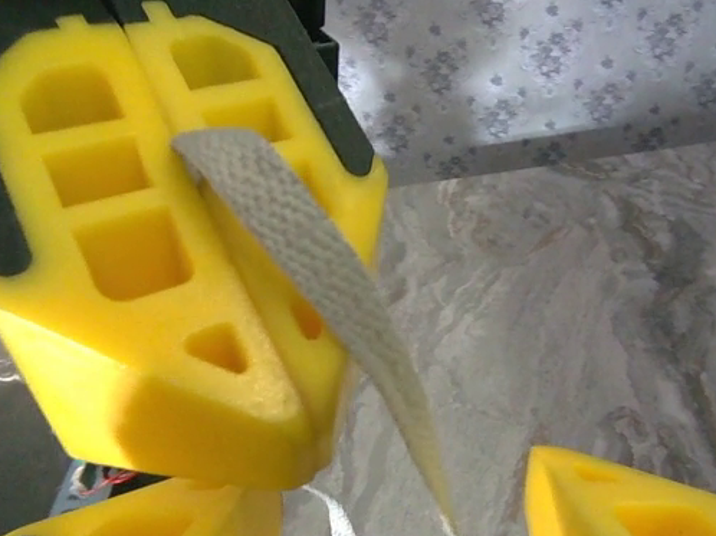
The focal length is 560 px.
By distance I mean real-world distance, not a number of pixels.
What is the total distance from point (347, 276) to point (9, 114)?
4.4 centimetres

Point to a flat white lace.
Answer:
(309, 250)

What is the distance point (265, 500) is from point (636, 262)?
1.509 feet

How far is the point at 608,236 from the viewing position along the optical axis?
19.57 inches

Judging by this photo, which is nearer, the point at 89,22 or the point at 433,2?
the point at 89,22

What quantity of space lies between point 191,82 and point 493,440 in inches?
14.05

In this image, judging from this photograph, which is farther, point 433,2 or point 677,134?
point 677,134

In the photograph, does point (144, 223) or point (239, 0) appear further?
point (239, 0)

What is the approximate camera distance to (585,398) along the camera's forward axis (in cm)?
39.1

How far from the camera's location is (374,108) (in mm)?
621

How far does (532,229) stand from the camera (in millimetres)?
525

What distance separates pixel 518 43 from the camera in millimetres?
561

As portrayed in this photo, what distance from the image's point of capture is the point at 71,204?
7.0 centimetres

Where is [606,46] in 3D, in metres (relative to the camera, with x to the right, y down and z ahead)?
(0.255, -0.228, 0.557)

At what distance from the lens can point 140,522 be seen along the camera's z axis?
74 millimetres

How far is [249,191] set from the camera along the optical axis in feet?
0.21

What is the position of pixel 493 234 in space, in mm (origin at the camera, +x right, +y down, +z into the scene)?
(131, -32, 533)

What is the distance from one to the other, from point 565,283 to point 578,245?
51 millimetres
